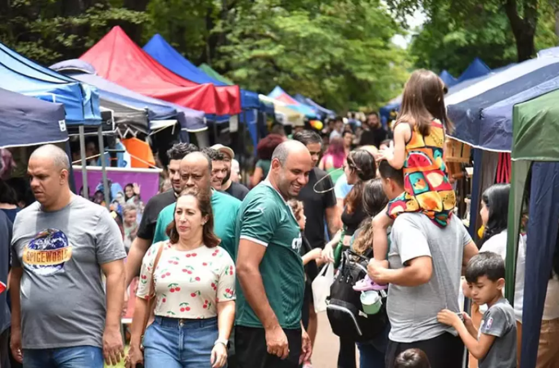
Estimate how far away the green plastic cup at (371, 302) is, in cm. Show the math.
Endpoints: (371, 290), (371, 314)
Physical size ≈ 15.5 cm
Size in pixels = 314 - 290 = 24 px
Focal length ≈ 2050 px
Depth = focal length × physical size / size in pixels = 2050 × 15.5 / 24 = 1324.0 cm
